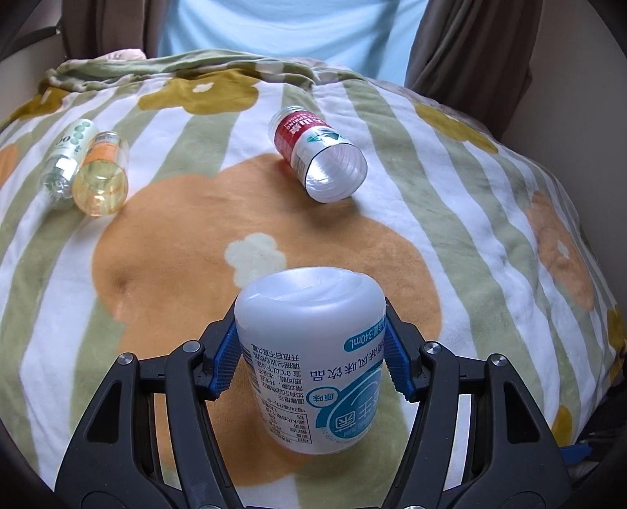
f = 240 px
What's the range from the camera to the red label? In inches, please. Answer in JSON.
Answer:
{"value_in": 9.2}
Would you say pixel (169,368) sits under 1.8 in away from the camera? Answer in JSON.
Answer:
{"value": false}
